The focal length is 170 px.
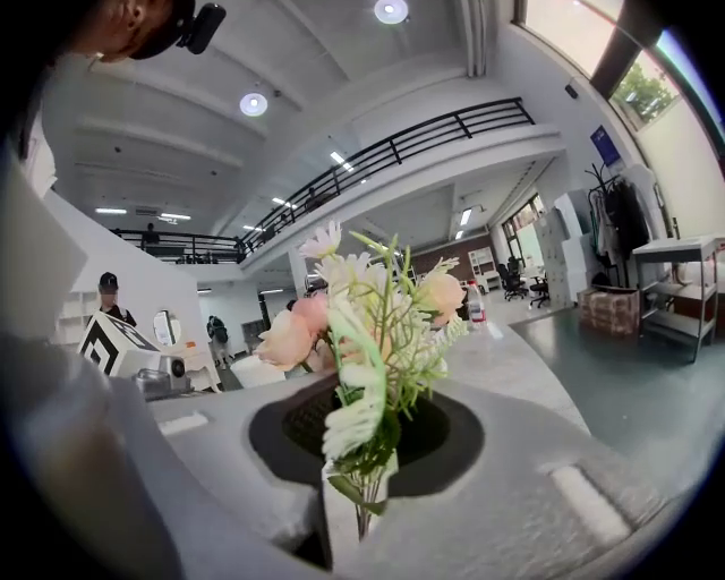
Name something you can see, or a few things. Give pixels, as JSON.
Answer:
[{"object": "bouquet", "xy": [374, 317]}]

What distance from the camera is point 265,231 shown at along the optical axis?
4.331m

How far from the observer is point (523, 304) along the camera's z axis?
3468mm

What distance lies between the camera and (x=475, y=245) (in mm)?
5792

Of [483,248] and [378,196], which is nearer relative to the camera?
[378,196]

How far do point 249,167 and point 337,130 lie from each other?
3.296 m

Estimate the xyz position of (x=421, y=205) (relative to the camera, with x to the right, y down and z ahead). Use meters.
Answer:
(1.263, -1.836, 3.645)

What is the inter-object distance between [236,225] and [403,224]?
7.375 metres

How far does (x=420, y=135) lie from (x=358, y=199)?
1.689 m

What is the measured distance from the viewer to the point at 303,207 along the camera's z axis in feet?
12.832

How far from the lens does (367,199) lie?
2781 mm

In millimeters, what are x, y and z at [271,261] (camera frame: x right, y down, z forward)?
(-2438, -622, 4035)

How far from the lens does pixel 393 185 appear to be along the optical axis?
255.7 centimetres

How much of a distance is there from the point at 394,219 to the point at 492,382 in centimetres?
422.6

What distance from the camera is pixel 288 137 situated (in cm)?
368.8

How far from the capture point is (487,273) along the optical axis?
5.688 m

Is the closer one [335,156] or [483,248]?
[335,156]

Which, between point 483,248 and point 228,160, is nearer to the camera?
point 228,160
